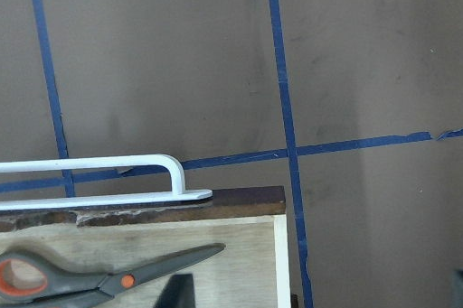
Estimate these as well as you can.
[request] How far does the TCP still need to travel forward to reach the level of the scissors, in cm? No need to be exact. Digits only.
[reply] 16
[request] how far sideways is the scissors from the tool tip
Answer in cm. No need to be exact. Digits only. Positive means right.
[reply] -20
